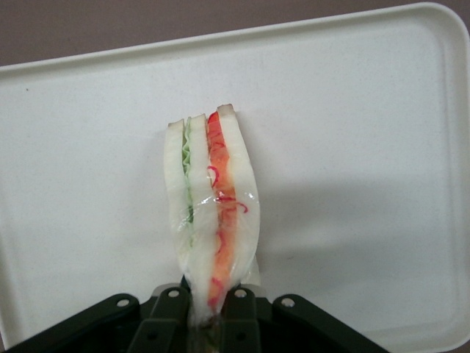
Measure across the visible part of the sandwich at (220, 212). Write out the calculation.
True size ≈ 4.6 cm
Endpoints: (170, 223), (259, 205)
Size in pixels = √((259 − 170)² + (223 − 205)²) = 91 px
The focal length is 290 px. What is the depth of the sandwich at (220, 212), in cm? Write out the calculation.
Distance from the camera = focal length × true size / size in pixels = 290 × 4.6 / 91 = 14.7 cm
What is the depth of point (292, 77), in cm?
21.2
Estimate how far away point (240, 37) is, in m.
0.208
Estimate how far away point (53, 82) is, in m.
0.212
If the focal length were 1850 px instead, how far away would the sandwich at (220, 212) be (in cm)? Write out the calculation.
Distance from the camera = focal length × true size / size in pixels = 1850 × 4.6 / 91 = 93.5 cm
